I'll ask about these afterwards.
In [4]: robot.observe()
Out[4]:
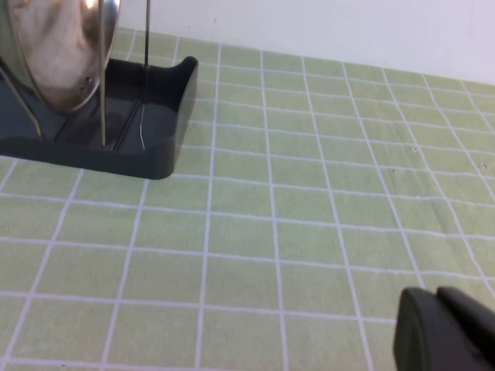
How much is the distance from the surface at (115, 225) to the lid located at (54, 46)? 15 cm
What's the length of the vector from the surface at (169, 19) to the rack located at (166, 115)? 16 cm
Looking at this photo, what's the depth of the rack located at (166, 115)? 46 cm
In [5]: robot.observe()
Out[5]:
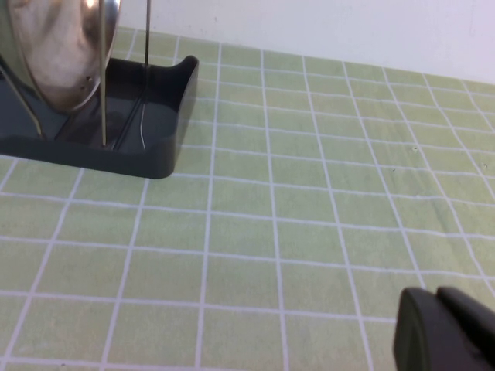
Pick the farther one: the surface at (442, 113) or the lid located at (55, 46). The surface at (442, 113)
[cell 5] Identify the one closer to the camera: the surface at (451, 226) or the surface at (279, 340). The surface at (279, 340)
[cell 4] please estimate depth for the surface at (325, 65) 59 cm
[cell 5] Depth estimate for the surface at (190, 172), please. 40 cm
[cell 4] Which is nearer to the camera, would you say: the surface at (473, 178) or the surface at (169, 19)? The surface at (473, 178)
